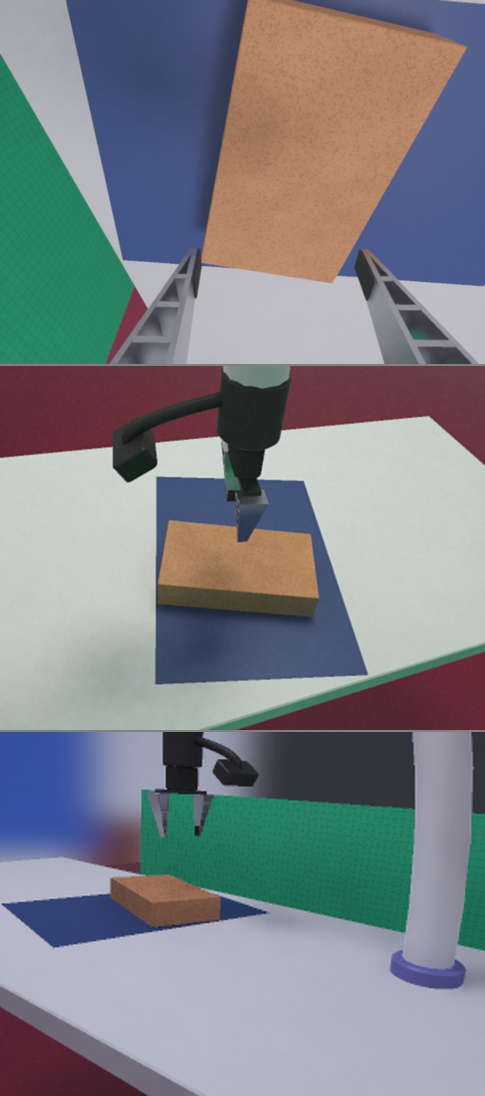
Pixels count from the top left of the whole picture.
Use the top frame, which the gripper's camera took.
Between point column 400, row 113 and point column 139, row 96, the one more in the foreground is point column 400, row 113.
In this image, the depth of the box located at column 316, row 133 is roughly two hundred seven millimetres.
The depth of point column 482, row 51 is two hundred thirteen millimetres.
